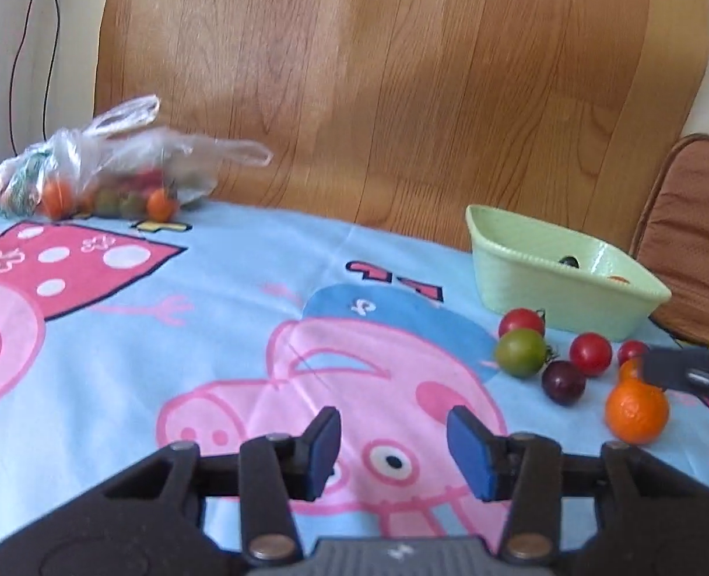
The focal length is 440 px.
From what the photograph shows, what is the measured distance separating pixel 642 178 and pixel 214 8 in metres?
0.55

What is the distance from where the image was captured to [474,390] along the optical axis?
0.22m

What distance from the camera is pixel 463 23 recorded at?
1.267 feet

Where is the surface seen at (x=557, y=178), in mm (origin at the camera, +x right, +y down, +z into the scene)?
(230, -131, 453)

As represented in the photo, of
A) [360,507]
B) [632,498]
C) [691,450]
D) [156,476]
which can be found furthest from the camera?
[691,450]

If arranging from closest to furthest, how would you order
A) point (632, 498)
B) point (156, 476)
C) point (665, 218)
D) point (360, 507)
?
point (632, 498) < point (156, 476) < point (360, 507) < point (665, 218)

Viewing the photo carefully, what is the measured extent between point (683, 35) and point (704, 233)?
0.823ft

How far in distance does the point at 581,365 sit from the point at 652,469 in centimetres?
19.2

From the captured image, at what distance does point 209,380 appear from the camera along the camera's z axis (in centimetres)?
19.8

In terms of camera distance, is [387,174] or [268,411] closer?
[268,411]

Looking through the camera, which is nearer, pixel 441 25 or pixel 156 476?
pixel 156 476

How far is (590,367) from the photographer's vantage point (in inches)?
9.51

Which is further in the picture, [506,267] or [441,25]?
[441,25]

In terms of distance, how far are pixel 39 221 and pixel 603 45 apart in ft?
1.97

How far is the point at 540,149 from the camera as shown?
1.447 ft

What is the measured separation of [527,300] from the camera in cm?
29.9

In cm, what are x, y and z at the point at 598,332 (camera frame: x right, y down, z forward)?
(18.9, 3.3, 29.9)

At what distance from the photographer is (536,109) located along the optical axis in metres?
0.42

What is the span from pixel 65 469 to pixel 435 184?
1.471 ft

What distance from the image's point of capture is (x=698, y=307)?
1.360 feet

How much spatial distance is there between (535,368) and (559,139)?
1.052ft

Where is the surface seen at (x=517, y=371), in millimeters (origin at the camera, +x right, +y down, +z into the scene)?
(92, 47, 232)

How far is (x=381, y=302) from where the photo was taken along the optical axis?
0.972 ft
